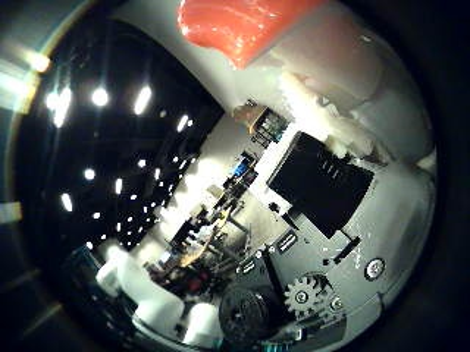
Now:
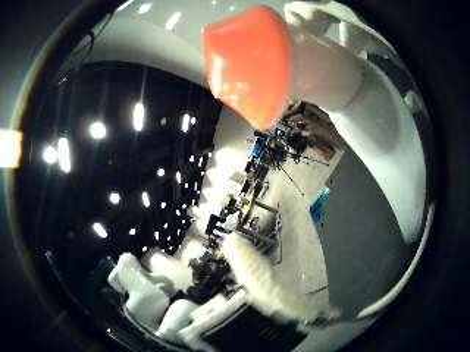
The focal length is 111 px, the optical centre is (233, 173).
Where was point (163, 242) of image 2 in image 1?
[123, 236]
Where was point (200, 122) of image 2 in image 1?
[195, 127]
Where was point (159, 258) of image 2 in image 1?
[116, 251]
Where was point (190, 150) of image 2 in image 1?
[176, 150]
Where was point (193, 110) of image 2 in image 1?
[192, 113]
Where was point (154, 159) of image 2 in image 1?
[140, 147]
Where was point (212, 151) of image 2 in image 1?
[196, 158]
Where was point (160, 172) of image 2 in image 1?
[141, 163]
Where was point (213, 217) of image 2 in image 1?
[187, 224]
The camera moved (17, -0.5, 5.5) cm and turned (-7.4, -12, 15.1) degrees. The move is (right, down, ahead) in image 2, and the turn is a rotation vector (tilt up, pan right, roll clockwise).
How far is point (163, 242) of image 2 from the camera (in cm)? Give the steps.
Match in image 1: (123, 236)
Lens distortion: too large to triangulate
Depth by eye ~ 504.0 cm
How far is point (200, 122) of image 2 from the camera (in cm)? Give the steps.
Match in image 1: (195, 127)
Lens distortion: small
Corrected for the turn = (195, 127) rotated by (7.4, 12, -15.1) degrees = (206, 121)
Parallax in x = 206 - 200 = 6 px, too small to triangulate
Depth by eye ~ 476.4 cm
